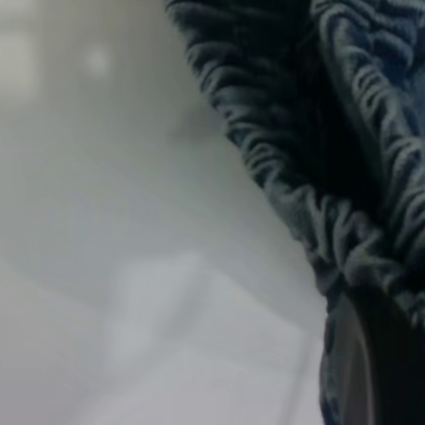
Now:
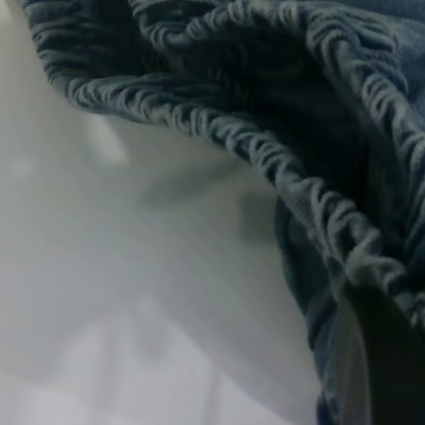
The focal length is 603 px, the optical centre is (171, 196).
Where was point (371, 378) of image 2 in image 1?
on the gripper
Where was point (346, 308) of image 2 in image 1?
on the gripper
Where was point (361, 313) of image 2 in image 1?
on the gripper
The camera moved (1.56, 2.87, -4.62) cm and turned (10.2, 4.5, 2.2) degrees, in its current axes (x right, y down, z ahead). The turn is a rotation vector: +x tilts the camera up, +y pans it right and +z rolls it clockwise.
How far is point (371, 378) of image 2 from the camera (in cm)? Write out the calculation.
In image 1: it moves with the camera, so can't triangulate
Depth by eye ≈ 9.3 cm
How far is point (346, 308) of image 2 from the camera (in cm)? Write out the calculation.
In image 1: it moves with the camera, so can't triangulate
Depth by eye ≈ 11.7 cm
